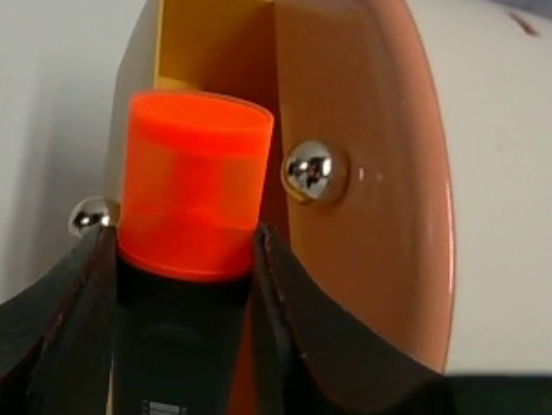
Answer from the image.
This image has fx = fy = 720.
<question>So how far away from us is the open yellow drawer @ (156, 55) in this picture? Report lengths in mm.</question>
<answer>276 mm.</answer>
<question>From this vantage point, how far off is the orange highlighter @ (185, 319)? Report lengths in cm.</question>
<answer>13.5 cm.</answer>
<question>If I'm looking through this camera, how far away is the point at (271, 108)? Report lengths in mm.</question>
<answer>375 mm.</answer>
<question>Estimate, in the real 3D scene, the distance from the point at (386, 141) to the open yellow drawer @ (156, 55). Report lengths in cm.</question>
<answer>10.6 cm.</answer>
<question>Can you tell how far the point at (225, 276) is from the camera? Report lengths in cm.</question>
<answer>13.4 cm.</answer>
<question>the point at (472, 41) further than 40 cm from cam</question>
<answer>No.</answer>
